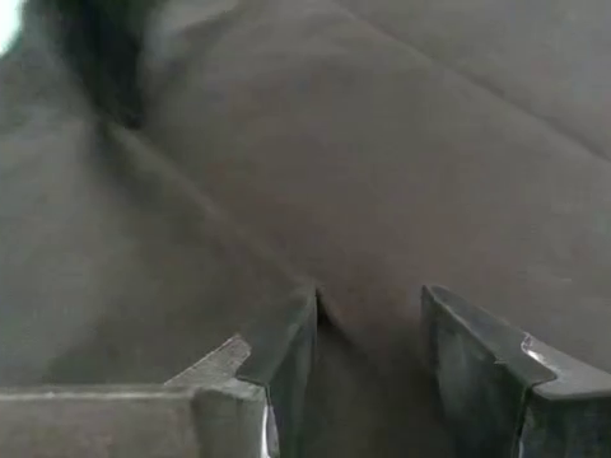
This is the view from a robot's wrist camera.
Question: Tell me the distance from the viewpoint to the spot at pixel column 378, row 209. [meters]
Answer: 0.140 m.

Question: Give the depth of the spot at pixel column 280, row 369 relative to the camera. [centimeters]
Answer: 6.8 cm.

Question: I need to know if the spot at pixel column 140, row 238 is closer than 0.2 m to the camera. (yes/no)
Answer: Yes.

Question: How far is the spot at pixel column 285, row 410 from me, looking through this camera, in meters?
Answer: 0.073 m.

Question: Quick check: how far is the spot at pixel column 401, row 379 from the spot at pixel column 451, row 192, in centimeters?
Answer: 6.6 cm.

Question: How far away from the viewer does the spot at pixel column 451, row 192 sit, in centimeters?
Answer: 14.1 cm.

